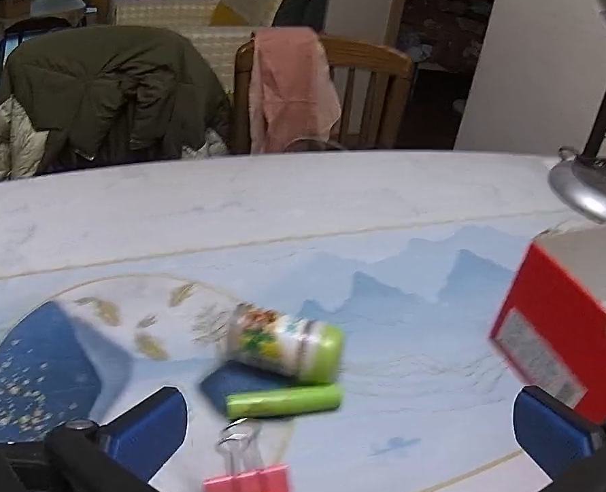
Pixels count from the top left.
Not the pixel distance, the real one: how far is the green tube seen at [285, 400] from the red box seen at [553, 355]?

209 millimeters

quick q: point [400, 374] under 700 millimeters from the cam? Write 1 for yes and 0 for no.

1

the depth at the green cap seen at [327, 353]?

348 millimeters

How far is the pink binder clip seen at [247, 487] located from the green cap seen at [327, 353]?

112 millimeters

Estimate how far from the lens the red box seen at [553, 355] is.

355 millimeters

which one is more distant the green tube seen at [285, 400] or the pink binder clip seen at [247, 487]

the green tube

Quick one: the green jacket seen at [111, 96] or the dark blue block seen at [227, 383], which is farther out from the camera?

the green jacket

